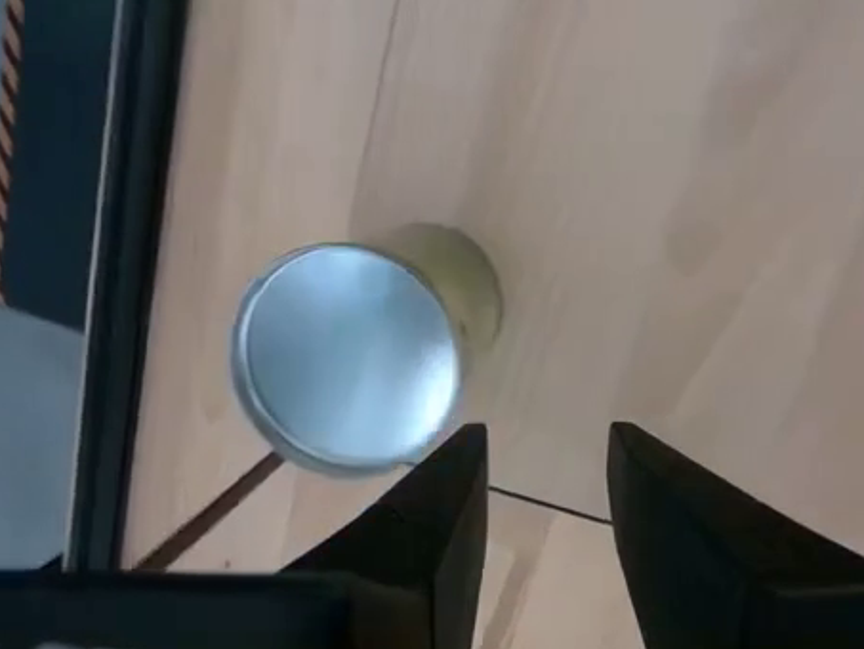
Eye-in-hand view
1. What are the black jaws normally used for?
They are used for gripping and holding objects.
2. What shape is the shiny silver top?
Round and flat
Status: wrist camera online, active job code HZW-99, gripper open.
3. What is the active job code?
The active job code is HZW-99.
4. Measured only along the gripper's pointing direction, how far away from the fingertips is the can at pixel x=351, y=357? Round it. Answer in a sentence.
The along-axis distance from the fingertips to the can at pixel x=351, y=357 works out to 6 cm.
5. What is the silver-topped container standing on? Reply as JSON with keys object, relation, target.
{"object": "silver-topped container", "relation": "on", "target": "wooden surface"}
